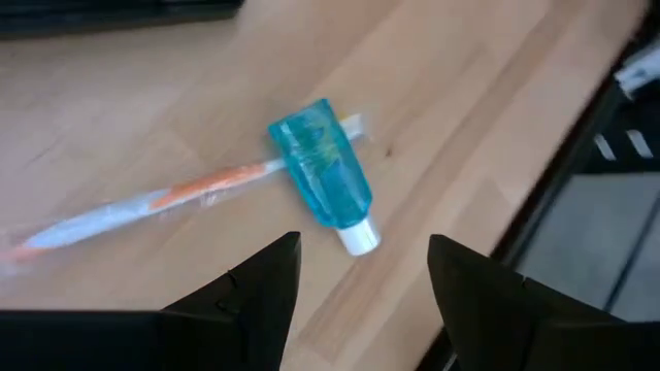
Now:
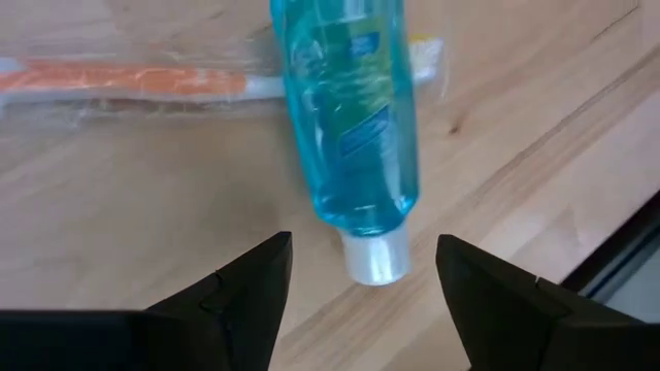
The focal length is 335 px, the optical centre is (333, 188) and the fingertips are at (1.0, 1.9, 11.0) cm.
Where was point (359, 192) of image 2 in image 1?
[337, 204]
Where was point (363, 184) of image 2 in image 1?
[339, 200]
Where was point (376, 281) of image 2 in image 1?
[364, 251]
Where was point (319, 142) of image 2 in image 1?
[310, 183]
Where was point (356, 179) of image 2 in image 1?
[334, 198]
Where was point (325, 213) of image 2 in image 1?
[324, 222]
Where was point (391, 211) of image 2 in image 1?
[357, 209]
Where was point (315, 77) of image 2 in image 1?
[299, 154]
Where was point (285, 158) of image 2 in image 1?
[295, 198]
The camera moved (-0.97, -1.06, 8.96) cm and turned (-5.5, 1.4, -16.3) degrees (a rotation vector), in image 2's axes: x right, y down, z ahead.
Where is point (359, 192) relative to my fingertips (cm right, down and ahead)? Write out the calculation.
Match in image 1: (337, 204)
Lens distortion: small
With the camera's turn undone = (337, 204) rotated by (5.5, -1.4, 16.3) degrees = (329, 172)
Parallax in x = 329 − 359 = -30 px
Pixels from centre = 329 − 333 = -4 px
Depth = (focal length × move right − pixels from centre × move ahead) ÷ parallax = (335 × (-0.97) − (-4) × 8.96) ÷ (-30) = (-324.95 − (-35.84)) ÷ (-30) = -289.11 ÷ (-30) = 9.6 cm
Right of the camera = (x − centre x) × depth ÷ focal length = (359 − 333) × 9.6 ÷ 335 = 0.7 cm
Down from the camera = (y − centre y) × depth ÷ focal length = (192 − 188) × 9.6 ÷ 335 = 0.1 cm
Offset = (right, down, depth) − fingertips = (0.7, 0.1, 9.6) − (1.0, 1.9, 11.0) = (-0.3, -1.8, -1.4) cm
Between the fingers? no
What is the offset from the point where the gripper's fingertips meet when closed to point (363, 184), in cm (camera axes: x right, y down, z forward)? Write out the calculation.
Match in image 1: (339, 200)
Lens distortion: small
With the camera's turn undone = (339, 200) rotated by (5.5, -1.4, 16.3) degrees = (332, 168)
Parallax in x = 332 − 363 = -31 px
Pixels from centre = 332 − 333 = -1 px
Depth = (focal length × move right − pixels from centre × move ahead) ÷ parallax = (335 × (-0.97) − (-1) × 8.96) ÷ (-31) = (-324.95 − (-8.96)) ÷ (-31) = -315.99 ÷ (-31) = 10.2 cm
Right of the camera = (x − centre x) × depth ÷ focal length = (363 − 333) × 10.2 ÷ 335 = 0.9 cm
Down from the camera = (y − centre y) × depth ÷ focal length = (184 − 188) × 10.2 ÷ 335 = -0.1 cm
Offset = (right, down, depth) − fingertips = (0.9, -0.1, 10.2) − (1.0, 1.9, 11.0) = (-0.1, -2.0, -0.8) cm
Between the fingers? no
